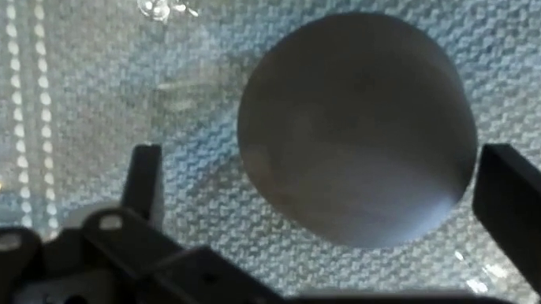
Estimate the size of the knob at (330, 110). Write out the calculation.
Real size ≈ 6.1 cm
Endpoints: (256, 68), (465, 188)
Size in the image = sqrt((465 - 256)^2 + (188 - 68)^2) = 241 px
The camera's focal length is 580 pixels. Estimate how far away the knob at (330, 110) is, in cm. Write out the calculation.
Distance from the camera = focal length * real size / size in the image = 580 * 6.1 / 241 = 14.7 cm
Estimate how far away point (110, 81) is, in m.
0.188
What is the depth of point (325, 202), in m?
0.145
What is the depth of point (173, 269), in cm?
9.3
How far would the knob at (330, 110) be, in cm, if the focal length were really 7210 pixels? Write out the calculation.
Distance from the camera = focal length * real size / size in the image = 7210 * 6.1 / 241 = 182.5 cm
